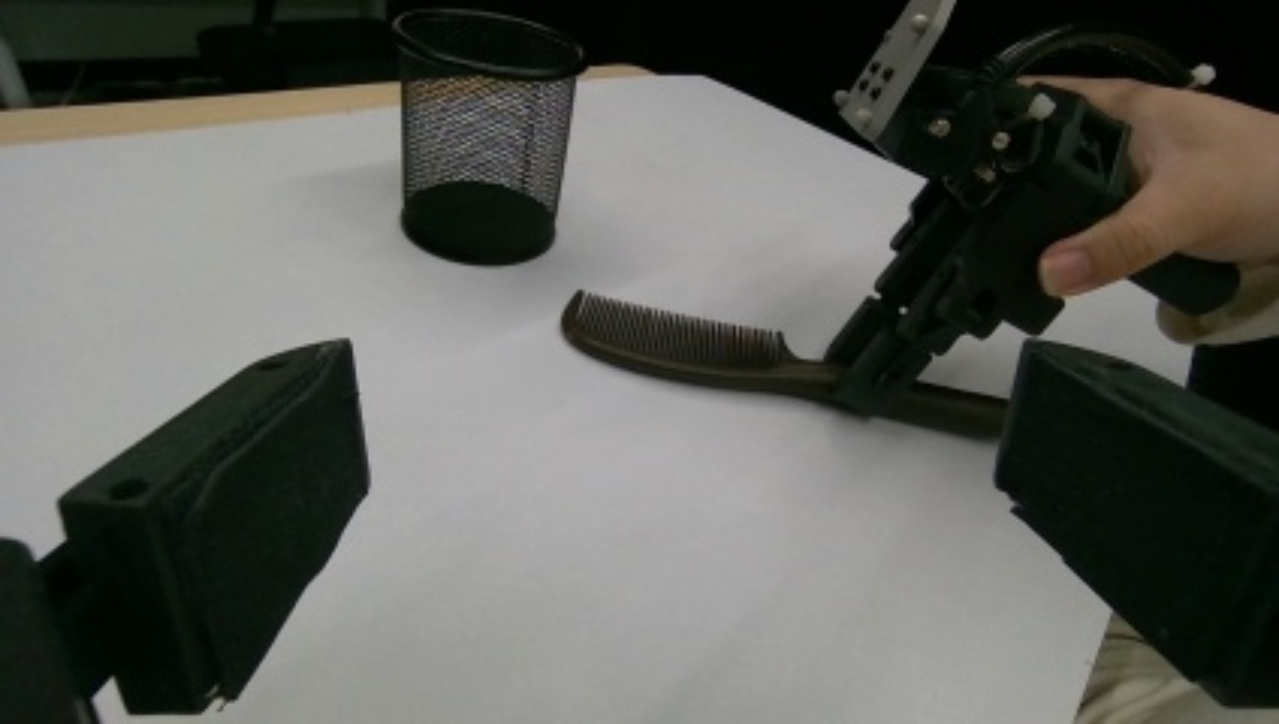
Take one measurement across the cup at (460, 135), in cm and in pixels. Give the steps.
Real size ≈ 7.7 cm
Endpoints: (402, 135), (568, 135)
Size in pixels = 568 - 402 = 166 px
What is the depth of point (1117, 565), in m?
0.07
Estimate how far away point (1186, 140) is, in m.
0.22
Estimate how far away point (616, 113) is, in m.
0.55
